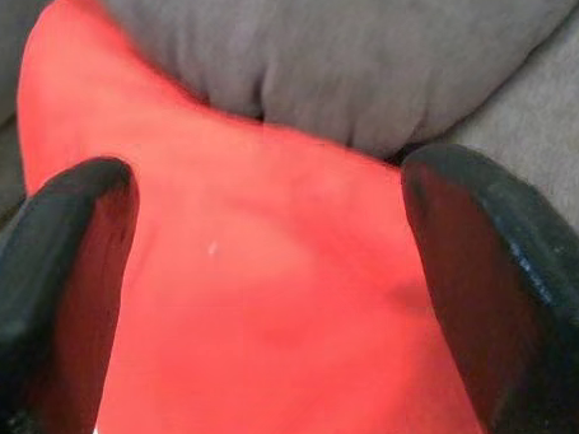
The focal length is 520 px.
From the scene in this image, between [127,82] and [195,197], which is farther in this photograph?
[127,82]

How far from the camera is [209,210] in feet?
0.631

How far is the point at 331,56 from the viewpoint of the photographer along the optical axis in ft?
0.575

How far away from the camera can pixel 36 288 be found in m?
0.058

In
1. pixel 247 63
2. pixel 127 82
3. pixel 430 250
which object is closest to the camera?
pixel 430 250

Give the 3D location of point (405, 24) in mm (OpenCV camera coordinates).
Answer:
(38, -65, 175)

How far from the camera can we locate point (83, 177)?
77 mm

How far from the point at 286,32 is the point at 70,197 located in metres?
0.122

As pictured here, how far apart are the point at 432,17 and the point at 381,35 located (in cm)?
1.8

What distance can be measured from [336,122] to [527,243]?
4.83 inches

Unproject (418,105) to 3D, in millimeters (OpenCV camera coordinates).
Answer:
(45, -40, 187)

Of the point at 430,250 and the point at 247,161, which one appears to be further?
the point at 247,161

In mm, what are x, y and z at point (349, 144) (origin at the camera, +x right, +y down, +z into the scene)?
(21, -27, 190)

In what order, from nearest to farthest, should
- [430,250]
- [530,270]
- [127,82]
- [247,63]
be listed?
[530,270] → [430,250] → [247,63] → [127,82]

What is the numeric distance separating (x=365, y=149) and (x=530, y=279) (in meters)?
0.129

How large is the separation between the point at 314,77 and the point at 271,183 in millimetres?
41

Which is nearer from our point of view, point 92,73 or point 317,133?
point 317,133

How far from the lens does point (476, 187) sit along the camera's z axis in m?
0.079

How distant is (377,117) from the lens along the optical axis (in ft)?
0.611

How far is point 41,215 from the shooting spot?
0.220 ft

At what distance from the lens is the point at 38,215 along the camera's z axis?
67mm

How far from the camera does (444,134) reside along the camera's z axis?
207mm

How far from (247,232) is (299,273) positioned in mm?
27
